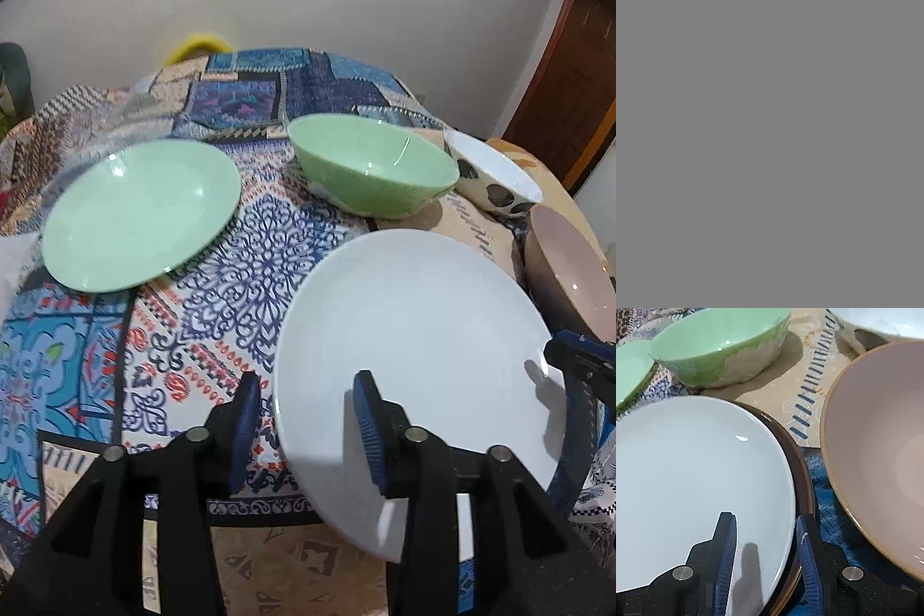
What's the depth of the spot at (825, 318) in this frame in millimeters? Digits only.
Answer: 276
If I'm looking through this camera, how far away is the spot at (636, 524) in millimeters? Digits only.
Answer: 148
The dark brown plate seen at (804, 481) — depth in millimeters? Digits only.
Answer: 149
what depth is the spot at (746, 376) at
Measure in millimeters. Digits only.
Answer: 227
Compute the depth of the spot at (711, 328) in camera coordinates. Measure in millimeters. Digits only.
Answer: 282
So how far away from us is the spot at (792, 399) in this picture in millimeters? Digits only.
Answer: 203
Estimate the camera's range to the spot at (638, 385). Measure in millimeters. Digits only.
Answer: 288
